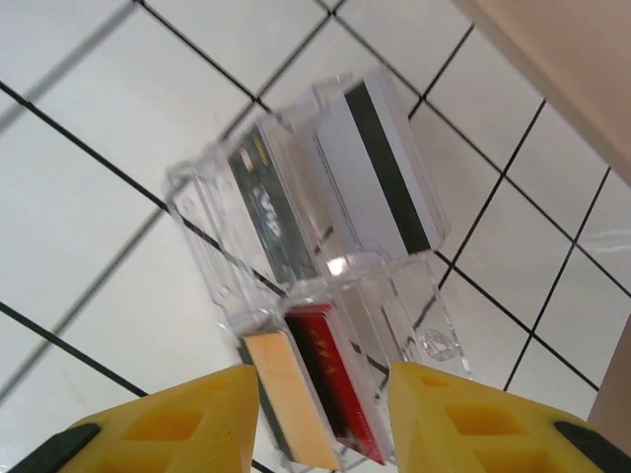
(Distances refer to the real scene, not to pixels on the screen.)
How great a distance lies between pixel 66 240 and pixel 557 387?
400 mm

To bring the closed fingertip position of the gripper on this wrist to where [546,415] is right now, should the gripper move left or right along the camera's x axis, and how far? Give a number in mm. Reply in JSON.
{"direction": "right", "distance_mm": 36}

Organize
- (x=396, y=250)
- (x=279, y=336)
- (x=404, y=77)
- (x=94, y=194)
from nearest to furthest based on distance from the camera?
(x=396, y=250) → (x=279, y=336) → (x=94, y=194) → (x=404, y=77)

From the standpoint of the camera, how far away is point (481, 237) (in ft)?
1.079

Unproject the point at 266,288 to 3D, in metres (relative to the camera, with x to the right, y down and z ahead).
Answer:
(-0.033, 0.032, 0.265)

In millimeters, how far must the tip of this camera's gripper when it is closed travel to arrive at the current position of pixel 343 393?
119

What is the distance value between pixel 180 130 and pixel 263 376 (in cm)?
16.8

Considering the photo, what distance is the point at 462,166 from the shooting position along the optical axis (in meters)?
0.330

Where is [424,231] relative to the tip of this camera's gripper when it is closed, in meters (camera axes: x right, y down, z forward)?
(0.049, -0.039, 0.088)

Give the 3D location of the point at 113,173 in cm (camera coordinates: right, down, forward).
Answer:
(-12.7, -4.2, 24.3)

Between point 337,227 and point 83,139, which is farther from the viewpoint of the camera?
point 83,139

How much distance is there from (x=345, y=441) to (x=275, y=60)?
25.9 cm

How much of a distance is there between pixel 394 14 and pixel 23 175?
299mm

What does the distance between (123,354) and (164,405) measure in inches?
7.51

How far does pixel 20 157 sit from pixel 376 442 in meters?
0.258

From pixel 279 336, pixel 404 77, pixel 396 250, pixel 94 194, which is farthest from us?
pixel 404 77

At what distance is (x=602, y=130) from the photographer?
0.389 meters

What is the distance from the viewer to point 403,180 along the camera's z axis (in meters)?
0.181

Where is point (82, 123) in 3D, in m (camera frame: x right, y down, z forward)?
(-0.145, -0.073, 0.240)

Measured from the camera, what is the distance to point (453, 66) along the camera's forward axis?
33.7cm

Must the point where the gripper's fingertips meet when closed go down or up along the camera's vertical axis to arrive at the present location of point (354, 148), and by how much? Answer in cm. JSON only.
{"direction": "up", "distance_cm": 8.0}

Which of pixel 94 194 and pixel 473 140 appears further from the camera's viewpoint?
pixel 473 140

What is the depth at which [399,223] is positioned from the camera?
0.187 meters

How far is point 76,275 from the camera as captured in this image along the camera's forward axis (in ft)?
0.759

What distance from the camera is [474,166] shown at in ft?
1.096

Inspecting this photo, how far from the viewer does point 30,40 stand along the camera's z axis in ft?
0.773

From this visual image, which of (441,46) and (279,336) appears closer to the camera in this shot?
(279,336)
